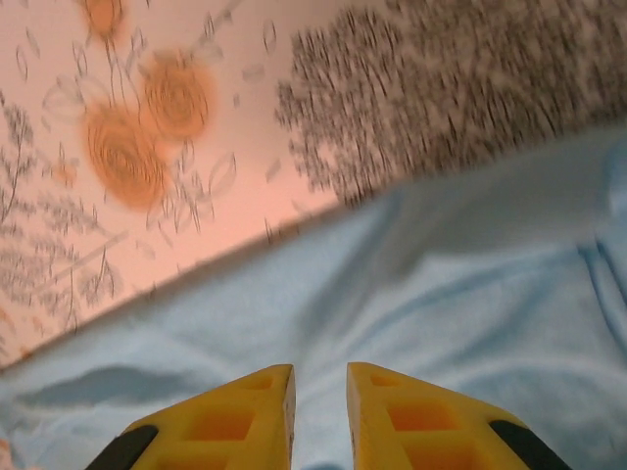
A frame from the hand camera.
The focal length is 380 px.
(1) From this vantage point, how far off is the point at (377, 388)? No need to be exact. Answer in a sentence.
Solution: The distance from the camera to the point at (377, 388) is 8 centimeters.
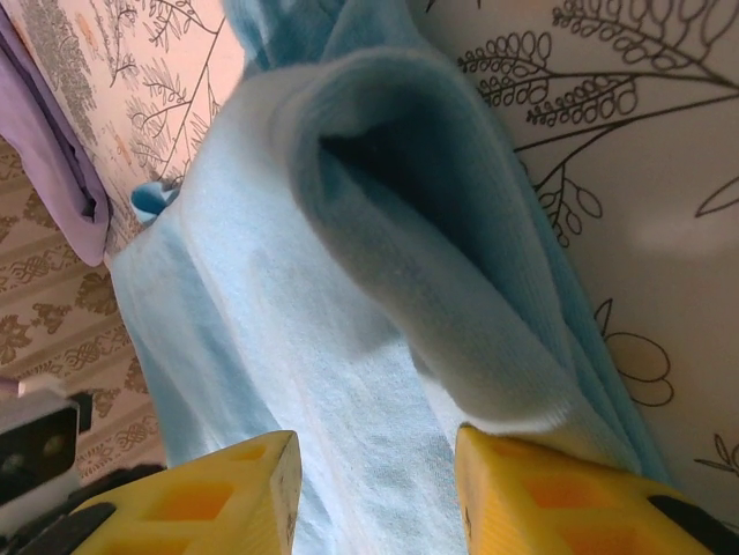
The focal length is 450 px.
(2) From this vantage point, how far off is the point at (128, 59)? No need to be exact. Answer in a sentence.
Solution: The distance from the camera to the point at (128, 59) is 18 centimeters.
